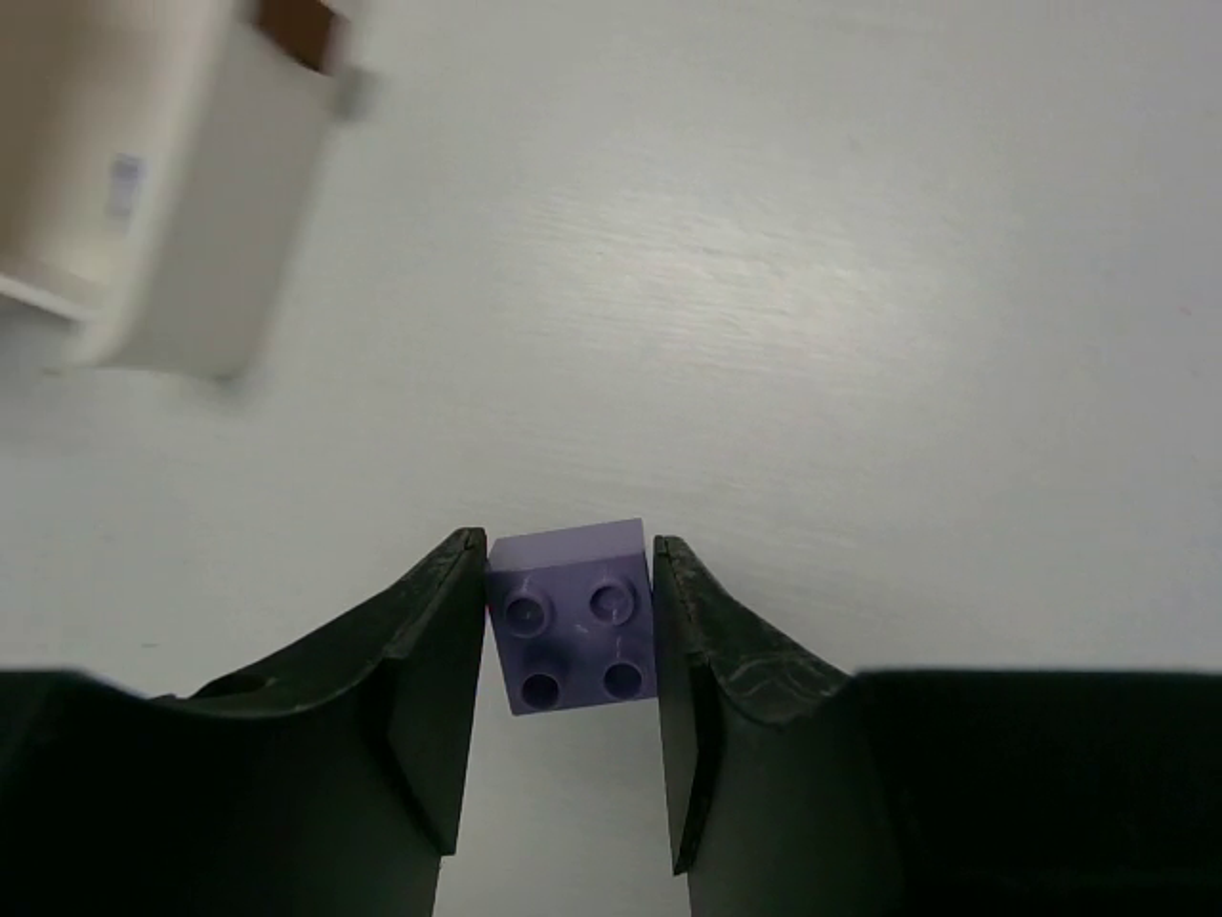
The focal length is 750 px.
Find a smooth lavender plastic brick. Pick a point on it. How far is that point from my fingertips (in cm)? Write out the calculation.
Where the fingertips would meet: at (569, 550), depth ≈ 14.9 cm
Smooth lavender plastic brick: at (569, 600), depth ≈ 14.0 cm
Ahead = object depth − fingertip depth = 14.0 − 14.9 = -0.9 cm
Right of the fingertips ≈ 0.0 cm
Down from the fingertips ≈ 0.8 cm
Distance = √(ahead² + right² + down²) = √((-0.9)² + 0.0² + 0.8²) = 1.2 cm
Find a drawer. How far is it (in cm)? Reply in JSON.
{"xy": [167, 123], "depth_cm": 24.2}
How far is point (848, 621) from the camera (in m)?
0.282
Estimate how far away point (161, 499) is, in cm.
32.1
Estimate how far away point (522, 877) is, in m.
0.309
